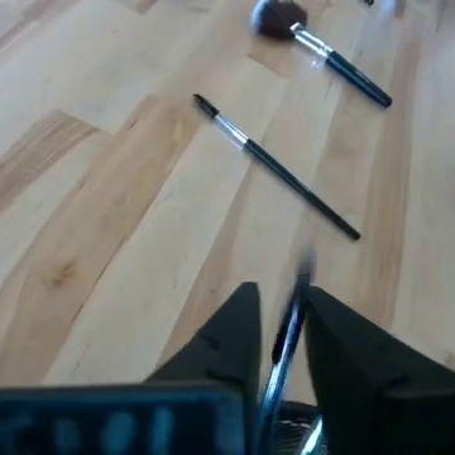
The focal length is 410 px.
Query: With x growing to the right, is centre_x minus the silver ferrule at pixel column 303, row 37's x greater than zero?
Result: No.
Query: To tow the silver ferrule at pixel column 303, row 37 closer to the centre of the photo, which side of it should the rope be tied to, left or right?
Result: Left.
